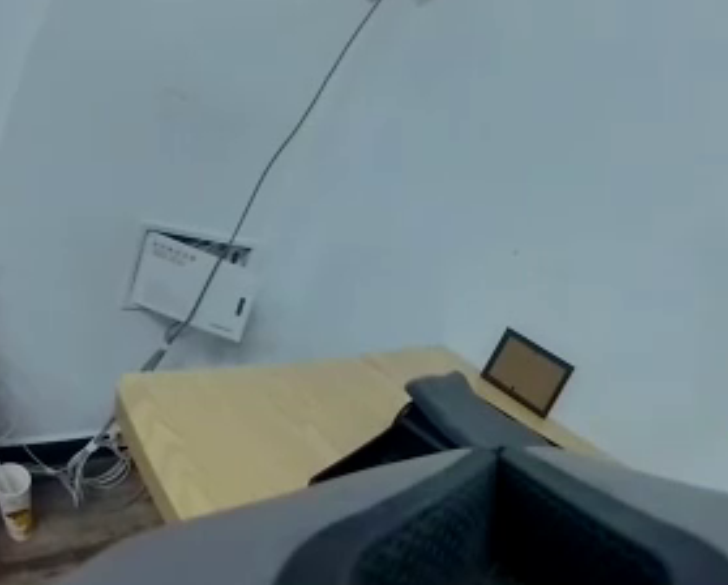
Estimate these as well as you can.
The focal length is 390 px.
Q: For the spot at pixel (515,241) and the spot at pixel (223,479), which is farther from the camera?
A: the spot at pixel (515,241)
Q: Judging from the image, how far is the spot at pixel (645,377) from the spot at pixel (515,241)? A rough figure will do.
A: 14 inches
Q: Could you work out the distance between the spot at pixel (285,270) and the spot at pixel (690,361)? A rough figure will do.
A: 40 inches
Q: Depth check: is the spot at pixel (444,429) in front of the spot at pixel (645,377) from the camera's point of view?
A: yes
